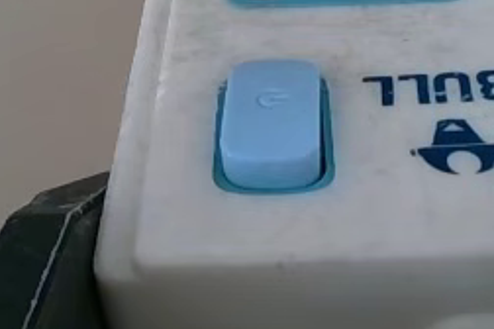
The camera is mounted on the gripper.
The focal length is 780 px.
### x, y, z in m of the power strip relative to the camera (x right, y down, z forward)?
(0.007, 0.006, 0.079)

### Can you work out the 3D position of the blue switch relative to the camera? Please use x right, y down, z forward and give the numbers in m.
(-0.002, -0.003, 0.083)

